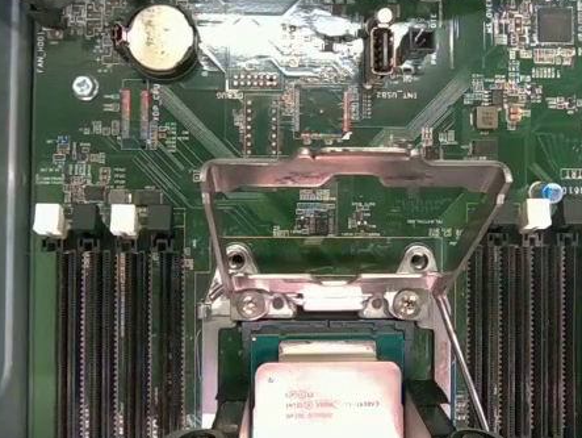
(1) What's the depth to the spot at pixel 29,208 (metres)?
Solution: 0.159
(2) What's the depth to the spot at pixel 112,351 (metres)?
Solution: 0.159
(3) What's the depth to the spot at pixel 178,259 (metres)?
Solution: 0.158
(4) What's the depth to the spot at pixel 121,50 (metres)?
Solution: 0.155
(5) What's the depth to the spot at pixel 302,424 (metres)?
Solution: 0.147
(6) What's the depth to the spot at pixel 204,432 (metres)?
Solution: 0.114
